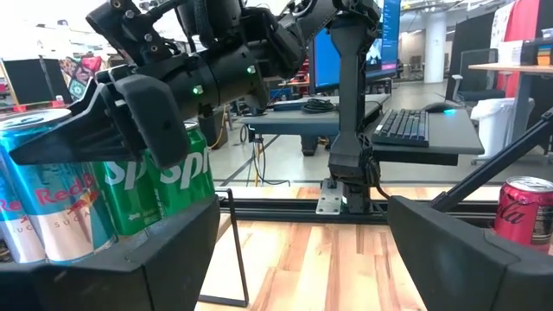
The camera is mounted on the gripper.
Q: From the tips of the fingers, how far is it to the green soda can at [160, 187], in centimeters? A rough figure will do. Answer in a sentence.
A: The gap from the gripper tips to the green soda can at [160, 187] is around 22 cm.
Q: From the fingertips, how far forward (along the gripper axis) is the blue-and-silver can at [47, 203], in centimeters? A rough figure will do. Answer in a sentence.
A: Looking down the gripper's axis, the fingertips are behind the blue-and-silver can at [47, 203] by 9 cm.
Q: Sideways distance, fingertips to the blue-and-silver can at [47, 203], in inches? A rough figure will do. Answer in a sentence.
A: The side offset from the fingertips to the blue-and-silver can at [47, 203] works out to 7 in left.
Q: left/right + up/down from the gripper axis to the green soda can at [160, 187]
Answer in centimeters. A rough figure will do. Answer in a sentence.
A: The in-plane displacement from the gripper axis to the green soda can at [160, 187] amounts to 13 cm left and 7 cm down.
